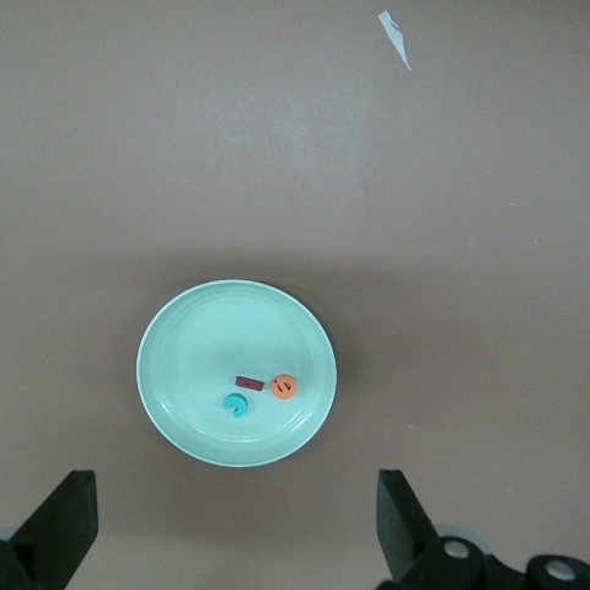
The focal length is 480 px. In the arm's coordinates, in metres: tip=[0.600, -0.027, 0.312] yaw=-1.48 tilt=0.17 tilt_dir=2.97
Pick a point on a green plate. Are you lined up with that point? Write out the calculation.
Green plate: at (224, 331)
Spot straight below the gripper: (271, 286)
Error right in the picture: about -0.050 m
Error up in the picture: about -0.050 m
Picture right, in the arm's axes = (cos(yaw), sin(yaw)) = (cos(-1.48), sin(-1.48)) = (0.091, -0.996)
Picture up, in the arm's axes = (-sin(yaw), cos(yaw)) = (0.996, 0.091)
Move = error right * picture right + error up * picture up = -0.050 * (0.091, -0.996) + (-0.050) * (0.996, 0.091) = (-0.054, 0.045) m
New position = tip + move = (0.600, -0.027) + (-0.054, 0.045) = (0.546, 0.018) m
Length of the move = sqrt((-0.054)^2 + 0.045^2) = 0.070 m
Lined up (within 0.02 m)? 0.070 >= 0.02, so no
